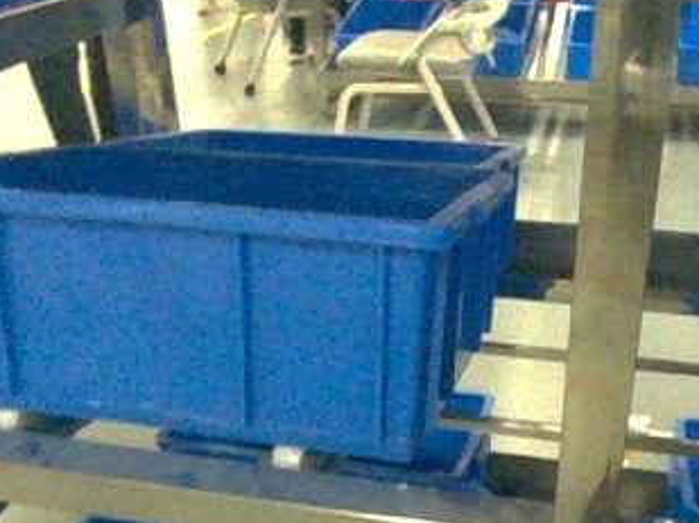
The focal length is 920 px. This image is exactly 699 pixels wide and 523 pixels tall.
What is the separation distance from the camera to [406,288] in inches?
23.44

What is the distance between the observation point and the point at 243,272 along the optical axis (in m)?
0.620

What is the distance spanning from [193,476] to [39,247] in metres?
0.193

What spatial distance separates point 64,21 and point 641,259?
0.960m

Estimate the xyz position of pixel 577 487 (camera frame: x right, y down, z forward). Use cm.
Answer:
(13.7, 13.6, 52.8)

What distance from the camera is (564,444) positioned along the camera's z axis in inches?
20.43

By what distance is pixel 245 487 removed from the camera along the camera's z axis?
618mm

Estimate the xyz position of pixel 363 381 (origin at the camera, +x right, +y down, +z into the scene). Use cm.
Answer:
(0.9, 8.2, 62.0)

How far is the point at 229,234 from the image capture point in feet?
2.022

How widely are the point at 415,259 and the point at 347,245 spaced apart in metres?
0.045

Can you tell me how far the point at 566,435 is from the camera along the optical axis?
1.689 ft

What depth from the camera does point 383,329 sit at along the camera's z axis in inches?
23.75

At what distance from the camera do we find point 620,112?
1.406ft

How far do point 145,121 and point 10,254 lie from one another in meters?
0.692

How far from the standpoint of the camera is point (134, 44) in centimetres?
129.9

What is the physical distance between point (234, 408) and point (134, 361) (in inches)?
3.16

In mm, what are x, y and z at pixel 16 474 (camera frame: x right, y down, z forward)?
(-235, 152, 660)
